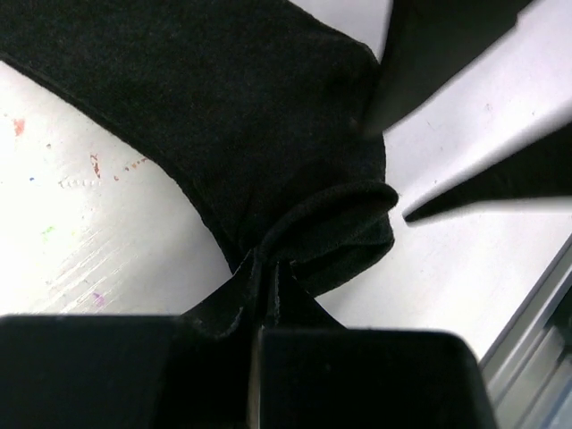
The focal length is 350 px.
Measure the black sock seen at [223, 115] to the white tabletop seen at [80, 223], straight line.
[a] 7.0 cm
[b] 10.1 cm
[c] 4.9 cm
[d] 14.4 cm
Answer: [a]
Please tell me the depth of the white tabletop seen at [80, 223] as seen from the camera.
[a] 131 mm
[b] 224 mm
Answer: [a]
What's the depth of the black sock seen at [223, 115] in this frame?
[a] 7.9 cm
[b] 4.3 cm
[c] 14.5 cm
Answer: [c]
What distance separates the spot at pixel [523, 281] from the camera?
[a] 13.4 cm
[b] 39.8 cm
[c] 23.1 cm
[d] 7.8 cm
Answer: [c]
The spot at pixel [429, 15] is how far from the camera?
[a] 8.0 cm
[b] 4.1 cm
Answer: [a]
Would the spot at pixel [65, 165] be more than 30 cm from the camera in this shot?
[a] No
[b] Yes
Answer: [a]
